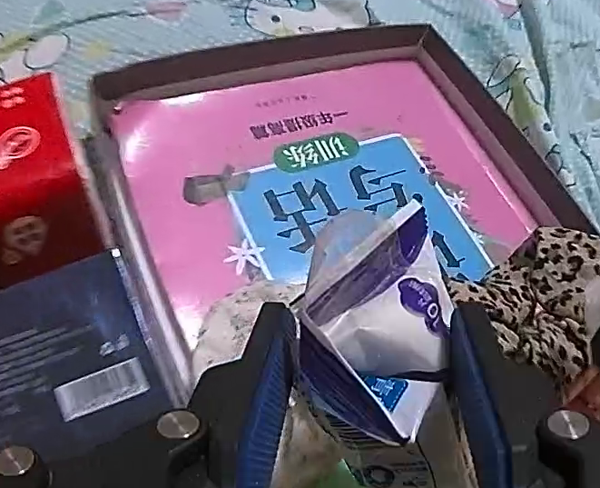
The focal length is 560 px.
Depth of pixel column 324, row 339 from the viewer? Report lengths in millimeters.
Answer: Approximately 112 millimeters.
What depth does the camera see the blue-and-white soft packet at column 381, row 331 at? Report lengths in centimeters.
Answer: That's 11.5 centimeters.
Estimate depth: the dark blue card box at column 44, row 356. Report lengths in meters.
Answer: I'd estimate 0.166 meters.
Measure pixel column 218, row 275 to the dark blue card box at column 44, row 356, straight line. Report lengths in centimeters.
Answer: Around 10.2 centimeters, point to point.
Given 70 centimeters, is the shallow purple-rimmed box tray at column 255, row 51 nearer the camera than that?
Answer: Yep
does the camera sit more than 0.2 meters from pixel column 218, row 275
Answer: Yep
